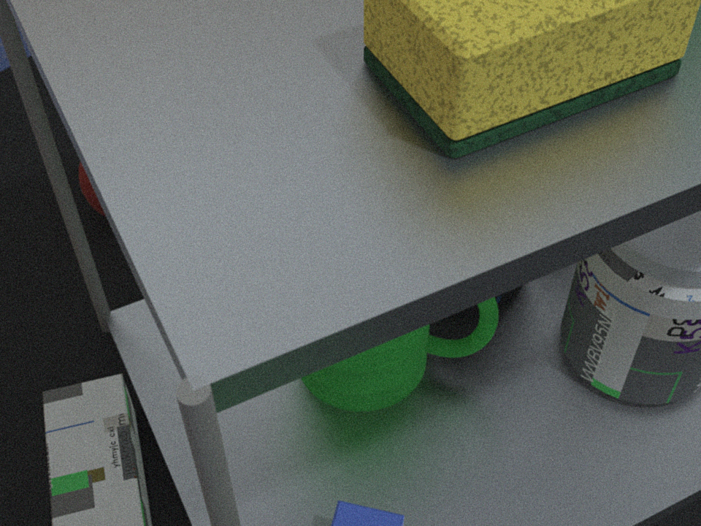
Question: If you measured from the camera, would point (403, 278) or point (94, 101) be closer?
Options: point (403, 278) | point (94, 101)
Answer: point (403, 278)

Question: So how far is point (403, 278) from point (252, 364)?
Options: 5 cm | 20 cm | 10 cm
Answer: 5 cm

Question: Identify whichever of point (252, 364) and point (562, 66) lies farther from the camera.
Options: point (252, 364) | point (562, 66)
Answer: point (562, 66)

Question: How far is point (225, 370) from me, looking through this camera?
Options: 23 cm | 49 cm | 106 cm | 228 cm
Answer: 23 cm

